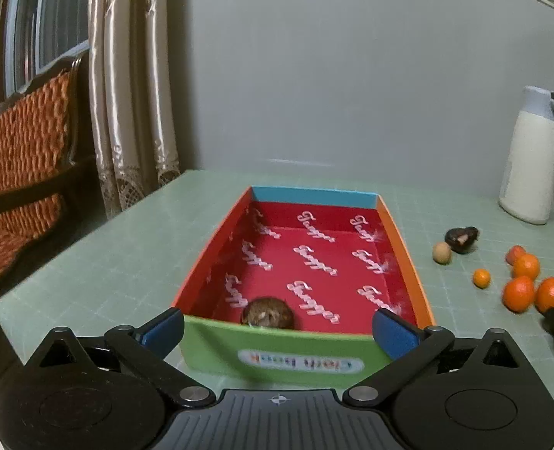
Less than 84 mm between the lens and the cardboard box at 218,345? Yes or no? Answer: no
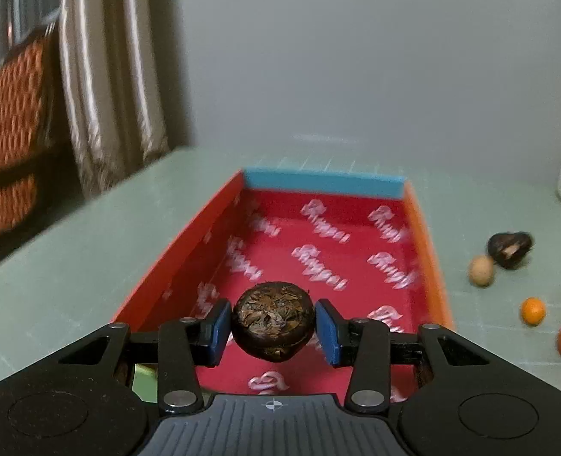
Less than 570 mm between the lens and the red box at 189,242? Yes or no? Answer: yes
